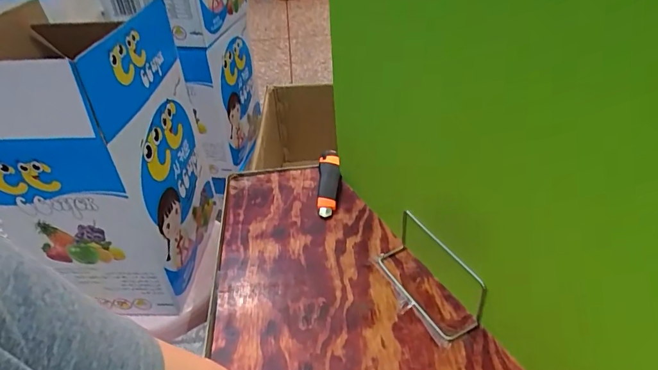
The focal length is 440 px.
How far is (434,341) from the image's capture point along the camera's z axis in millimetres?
509

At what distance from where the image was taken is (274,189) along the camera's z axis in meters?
0.763

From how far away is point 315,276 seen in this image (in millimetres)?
597

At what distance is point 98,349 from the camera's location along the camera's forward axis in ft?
0.786

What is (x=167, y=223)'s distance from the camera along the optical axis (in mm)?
743

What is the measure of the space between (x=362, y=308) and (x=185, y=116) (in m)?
0.515

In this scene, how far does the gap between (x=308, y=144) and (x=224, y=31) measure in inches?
15.36

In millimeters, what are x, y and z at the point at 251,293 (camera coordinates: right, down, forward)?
(-103, 144, 580)

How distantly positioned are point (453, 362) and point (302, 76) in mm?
2390

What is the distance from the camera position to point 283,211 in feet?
2.320

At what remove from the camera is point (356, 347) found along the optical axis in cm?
51.0

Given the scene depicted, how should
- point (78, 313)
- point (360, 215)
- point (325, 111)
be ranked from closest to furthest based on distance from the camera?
point (78, 313) < point (360, 215) < point (325, 111)

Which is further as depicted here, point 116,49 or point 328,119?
point 328,119

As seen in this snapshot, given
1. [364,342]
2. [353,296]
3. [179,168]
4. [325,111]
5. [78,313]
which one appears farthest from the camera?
[325,111]

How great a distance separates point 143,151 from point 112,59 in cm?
14.2

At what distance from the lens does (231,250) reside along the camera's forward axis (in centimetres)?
64.3

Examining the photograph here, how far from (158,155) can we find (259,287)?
286 mm

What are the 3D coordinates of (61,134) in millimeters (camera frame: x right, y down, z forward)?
(-350, -66, 572)

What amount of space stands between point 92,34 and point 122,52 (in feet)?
0.419

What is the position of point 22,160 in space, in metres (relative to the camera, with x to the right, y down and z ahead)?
(-0.417, -0.034, 0.594)

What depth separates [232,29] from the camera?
3.771 ft

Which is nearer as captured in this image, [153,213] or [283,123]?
[153,213]

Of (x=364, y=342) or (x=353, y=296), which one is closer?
(x=364, y=342)
